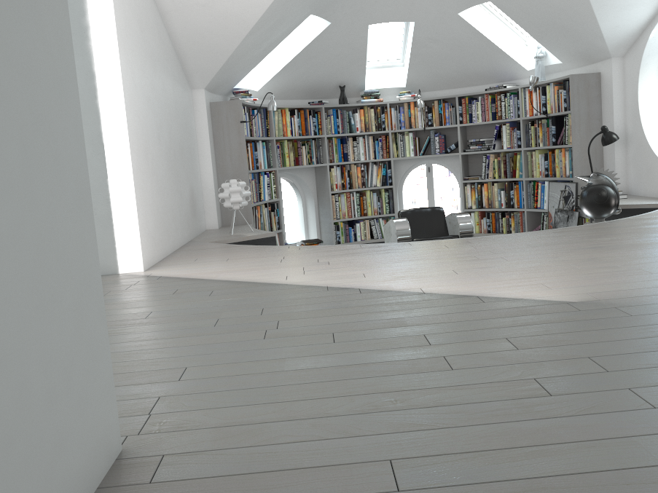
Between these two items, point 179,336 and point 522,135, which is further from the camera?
point 522,135

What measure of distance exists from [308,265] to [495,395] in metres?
2.41

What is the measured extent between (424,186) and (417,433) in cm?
3247

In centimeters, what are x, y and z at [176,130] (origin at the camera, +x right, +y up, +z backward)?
(-136, 104, -576)

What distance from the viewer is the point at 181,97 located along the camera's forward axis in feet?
20.1

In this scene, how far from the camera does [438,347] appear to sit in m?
2.13

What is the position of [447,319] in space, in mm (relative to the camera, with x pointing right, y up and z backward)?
(453, -279, -2479)

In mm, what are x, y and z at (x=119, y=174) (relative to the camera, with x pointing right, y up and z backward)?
(-1368, 473, -4236)

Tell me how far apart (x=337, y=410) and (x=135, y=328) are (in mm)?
1363

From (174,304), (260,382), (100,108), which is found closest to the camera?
(260,382)

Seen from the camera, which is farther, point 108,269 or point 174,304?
point 108,269

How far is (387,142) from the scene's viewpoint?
29.3ft

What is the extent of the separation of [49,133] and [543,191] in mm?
7368

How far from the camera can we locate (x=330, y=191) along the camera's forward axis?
28.5ft

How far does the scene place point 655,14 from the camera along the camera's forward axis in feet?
20.0

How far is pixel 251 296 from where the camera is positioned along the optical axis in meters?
3.23

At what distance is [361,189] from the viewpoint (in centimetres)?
887

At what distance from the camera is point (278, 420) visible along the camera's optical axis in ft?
5.40

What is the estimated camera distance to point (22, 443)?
1.06 m

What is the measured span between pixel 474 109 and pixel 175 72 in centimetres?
420

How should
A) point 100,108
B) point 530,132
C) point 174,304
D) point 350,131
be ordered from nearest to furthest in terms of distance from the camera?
point 174,304
point 100,108
point 530,132
point 350,131

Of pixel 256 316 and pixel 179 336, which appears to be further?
pixel 256 316

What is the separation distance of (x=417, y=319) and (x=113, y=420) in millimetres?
1317
